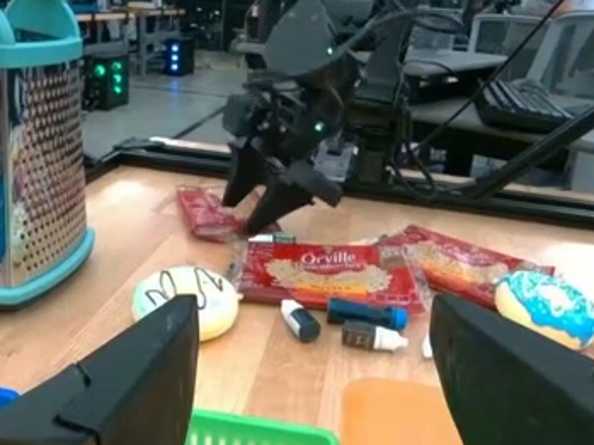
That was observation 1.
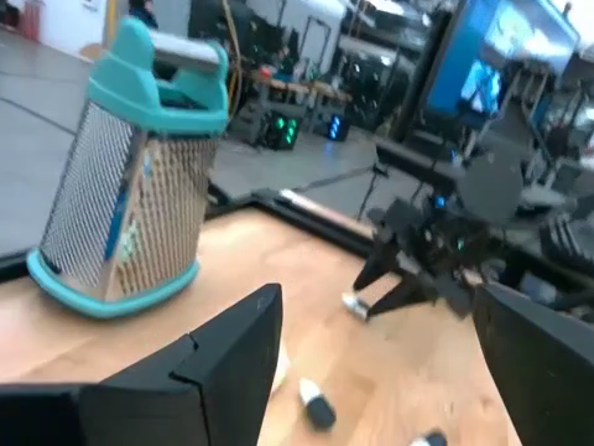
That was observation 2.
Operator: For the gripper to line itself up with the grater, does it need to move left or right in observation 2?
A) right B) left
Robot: B
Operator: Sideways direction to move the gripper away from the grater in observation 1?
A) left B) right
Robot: B
